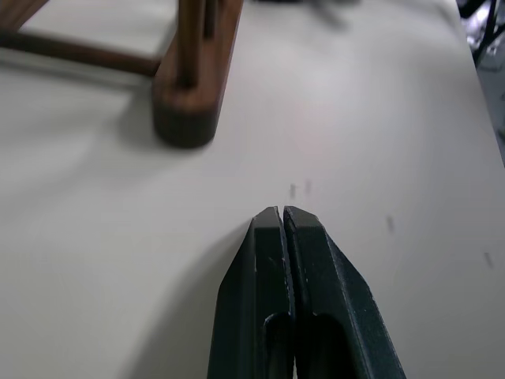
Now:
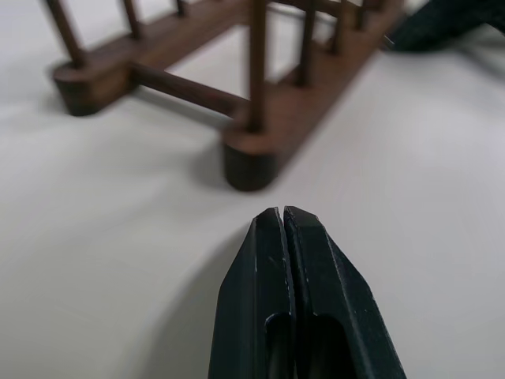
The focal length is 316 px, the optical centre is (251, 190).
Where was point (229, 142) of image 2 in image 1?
moved
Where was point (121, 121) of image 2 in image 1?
out of view
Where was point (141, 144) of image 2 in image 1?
out of view
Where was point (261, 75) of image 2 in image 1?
moved
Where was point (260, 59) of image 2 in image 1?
moved
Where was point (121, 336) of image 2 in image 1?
out of view
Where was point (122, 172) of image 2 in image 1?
out of view
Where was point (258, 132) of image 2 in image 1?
moved
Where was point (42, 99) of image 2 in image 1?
out of view
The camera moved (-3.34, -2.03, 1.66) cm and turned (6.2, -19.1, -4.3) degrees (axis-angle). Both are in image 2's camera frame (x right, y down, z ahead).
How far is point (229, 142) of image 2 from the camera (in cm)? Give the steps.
Match in image 1: it moved, so can't triangulate
Depth ≈ 11.2 cm
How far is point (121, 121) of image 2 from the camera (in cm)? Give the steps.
Match in image 1: out of view, so can't triangulate
Depth ≈ 15.1 cm
